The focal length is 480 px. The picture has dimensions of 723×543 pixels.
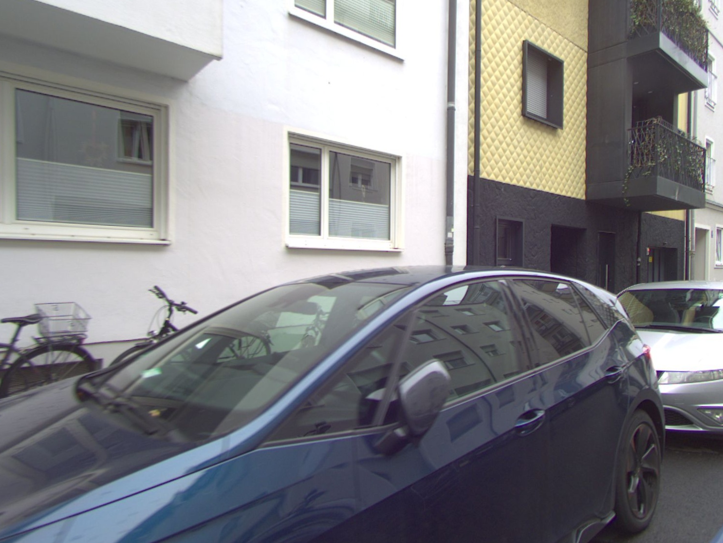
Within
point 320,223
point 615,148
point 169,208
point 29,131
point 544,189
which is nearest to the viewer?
point 169,208

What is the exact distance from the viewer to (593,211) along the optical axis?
1114 cm

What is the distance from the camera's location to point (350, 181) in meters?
9.94

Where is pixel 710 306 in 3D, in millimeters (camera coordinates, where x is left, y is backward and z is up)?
(-4770, -6572, -464)

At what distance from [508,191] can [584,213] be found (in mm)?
3009

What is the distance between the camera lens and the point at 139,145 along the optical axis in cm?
557

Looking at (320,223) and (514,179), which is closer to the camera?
(320,223)

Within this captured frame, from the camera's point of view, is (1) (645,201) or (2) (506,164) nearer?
(2) (506,164)

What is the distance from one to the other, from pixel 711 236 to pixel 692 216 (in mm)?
3009

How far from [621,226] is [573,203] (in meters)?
2.60

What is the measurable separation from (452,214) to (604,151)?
5208mm

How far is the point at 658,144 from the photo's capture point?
9.84 metres

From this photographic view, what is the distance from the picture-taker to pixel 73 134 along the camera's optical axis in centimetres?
711

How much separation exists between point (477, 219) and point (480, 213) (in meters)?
0.11

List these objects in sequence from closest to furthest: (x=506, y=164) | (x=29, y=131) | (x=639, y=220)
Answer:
(x=29, y=131) → (x=506, y=164) → (x=639, y=220)

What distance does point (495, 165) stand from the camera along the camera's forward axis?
8.57 meters

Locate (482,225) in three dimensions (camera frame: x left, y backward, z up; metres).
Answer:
(-2.08, -8.28, 0.75)

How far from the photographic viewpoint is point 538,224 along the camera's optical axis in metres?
9.55

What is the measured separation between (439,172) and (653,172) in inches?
211

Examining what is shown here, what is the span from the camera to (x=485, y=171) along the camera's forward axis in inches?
329

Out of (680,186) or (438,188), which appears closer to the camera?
(438,188)

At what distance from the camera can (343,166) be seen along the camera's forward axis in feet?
30.5

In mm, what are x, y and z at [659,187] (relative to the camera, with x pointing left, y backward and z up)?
(-6088, -9809, 1650)
